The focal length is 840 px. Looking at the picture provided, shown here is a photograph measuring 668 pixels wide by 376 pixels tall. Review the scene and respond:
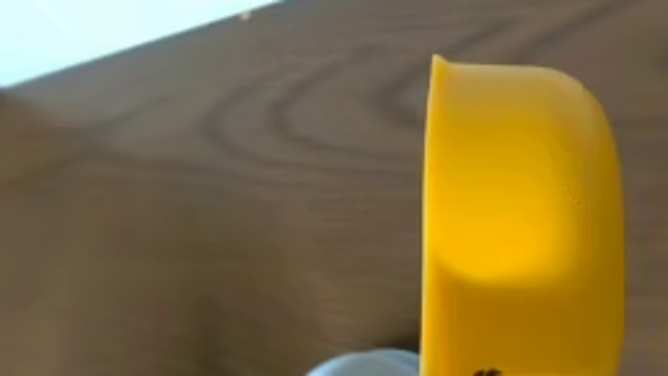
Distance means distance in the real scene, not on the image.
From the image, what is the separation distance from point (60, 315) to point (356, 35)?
365 millimetres

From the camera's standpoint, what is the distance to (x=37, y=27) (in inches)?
33.79

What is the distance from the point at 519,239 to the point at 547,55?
1.144 ft

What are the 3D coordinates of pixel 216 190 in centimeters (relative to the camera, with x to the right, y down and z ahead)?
(-8.6, 0.2, 63.6)

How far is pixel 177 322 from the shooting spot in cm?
60.8

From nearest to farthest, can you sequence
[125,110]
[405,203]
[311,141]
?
[405,203], [311,141], [125,110]

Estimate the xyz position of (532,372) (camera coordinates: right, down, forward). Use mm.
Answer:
(28, 26, 116)

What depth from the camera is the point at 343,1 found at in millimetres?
607

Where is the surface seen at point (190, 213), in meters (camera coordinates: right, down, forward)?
(-0.107, 0.019, 0.651)

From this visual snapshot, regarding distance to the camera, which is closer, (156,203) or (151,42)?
(156,203)

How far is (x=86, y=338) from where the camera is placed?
69.7 cm

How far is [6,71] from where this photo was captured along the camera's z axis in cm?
101.9

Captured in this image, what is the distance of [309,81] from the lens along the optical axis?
23.60 inches

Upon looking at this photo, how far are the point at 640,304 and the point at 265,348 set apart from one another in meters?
0.252

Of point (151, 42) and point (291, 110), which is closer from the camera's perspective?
point (291, 110)

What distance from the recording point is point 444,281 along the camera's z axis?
0.114m

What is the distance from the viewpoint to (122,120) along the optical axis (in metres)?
0.797

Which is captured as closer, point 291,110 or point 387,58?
point 387,58

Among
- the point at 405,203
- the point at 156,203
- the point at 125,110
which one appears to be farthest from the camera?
the point at 125,110

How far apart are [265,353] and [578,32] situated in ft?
0.879

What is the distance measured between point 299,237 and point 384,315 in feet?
0.338

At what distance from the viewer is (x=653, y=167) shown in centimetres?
37.2

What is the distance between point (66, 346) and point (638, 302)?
1.676 feet
